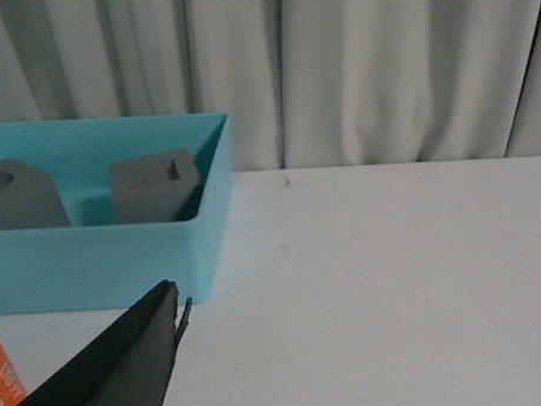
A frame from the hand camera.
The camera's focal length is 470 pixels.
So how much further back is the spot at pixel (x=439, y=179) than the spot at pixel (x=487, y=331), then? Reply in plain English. About 21.3 centimetres further away.
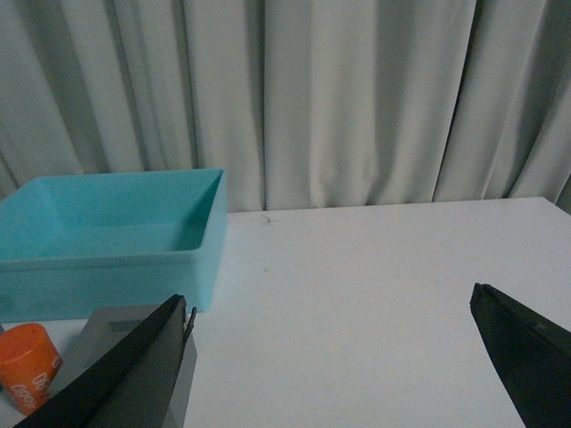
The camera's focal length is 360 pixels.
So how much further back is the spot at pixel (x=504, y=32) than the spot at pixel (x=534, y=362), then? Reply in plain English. About 42.3 centimetres further away.
